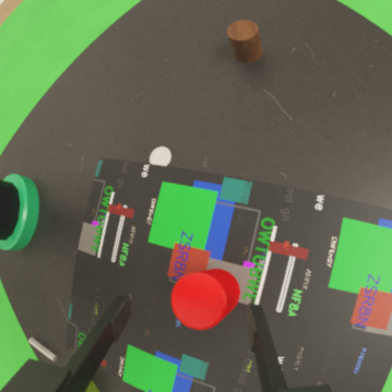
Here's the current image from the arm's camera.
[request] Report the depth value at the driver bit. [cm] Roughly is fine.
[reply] 24 cm
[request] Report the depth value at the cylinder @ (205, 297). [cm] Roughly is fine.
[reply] 13 cm
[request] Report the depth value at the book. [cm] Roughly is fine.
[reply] 16 cm
